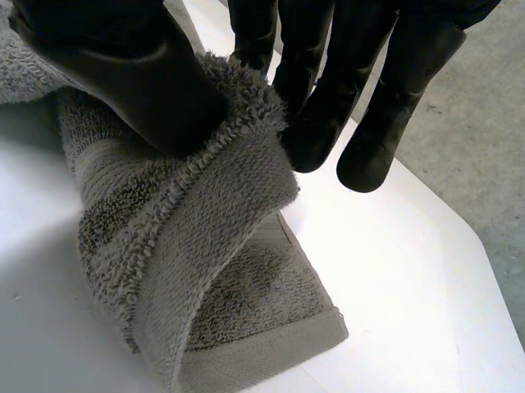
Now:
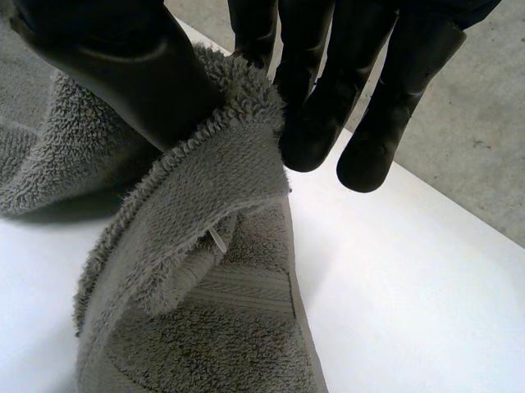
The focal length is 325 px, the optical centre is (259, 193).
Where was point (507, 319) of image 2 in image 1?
[431, 265]
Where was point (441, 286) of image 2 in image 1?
[378, 231]
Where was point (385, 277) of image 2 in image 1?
[327, 216]
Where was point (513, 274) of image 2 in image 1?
[443, 231]
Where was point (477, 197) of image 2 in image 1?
[423, 161]
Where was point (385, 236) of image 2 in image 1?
[332, 180]
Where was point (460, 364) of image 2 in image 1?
[384, 297]
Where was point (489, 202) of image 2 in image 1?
[432, 167]
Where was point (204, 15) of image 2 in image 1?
out of view
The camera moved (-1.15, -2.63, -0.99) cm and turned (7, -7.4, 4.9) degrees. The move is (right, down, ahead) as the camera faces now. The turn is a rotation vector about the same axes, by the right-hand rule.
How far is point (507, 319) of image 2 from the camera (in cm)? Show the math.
Match in image 1: (431, 265)
Lens distortion: small
With the camera's turn undone = (431, 265) rotated by (-7, 7.4, -4.9) degrees = (505, 297)
Shift in y = 297 - 319 = -22 px
Pixels from centre = 297 - 193 = 104 px
Depth = (focal length * move down - pixels from centre * move ahead) / shift = (325 * (-2.63) - 104 * (-0.99)) / (-22) = (-854.75 - (-102.96)) / (-22) = -751.79 / (-22) = 34.2 cm
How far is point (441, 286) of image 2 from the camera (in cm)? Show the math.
Match in image 1: (378, 231)
Lens distortion: small
With the camera's turn undone = (378, 231) rotated by (-7, 7.4, -4.9) degrees = (436, 262)
Shift in y = 262 - 286 = -24 px
Pixels from centre = 262 - 193 = 69 px
Depth = (focal length * move down - pixels from centre * move ahead) / shift = (325 * (-2.63) - 69 * (-0.99)) / (-24) = (-854.75 - (-68.31)) / (-24) = -786.44 / (-24) = 32.8 cm
